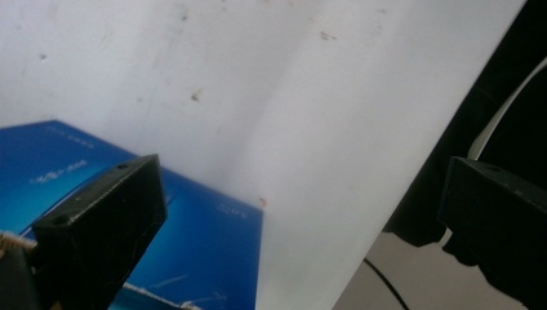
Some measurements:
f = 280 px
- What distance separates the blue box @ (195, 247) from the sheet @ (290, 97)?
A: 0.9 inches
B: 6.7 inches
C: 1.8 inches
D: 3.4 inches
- B
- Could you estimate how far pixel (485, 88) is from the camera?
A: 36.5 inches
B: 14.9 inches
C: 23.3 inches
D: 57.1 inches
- B
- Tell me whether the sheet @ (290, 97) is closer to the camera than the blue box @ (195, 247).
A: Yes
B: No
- B
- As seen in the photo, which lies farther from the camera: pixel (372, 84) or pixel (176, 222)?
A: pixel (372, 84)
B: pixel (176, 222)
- A
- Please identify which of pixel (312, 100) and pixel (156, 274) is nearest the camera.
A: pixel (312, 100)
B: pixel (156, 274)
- B
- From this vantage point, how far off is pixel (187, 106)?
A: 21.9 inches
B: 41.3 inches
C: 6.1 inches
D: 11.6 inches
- D
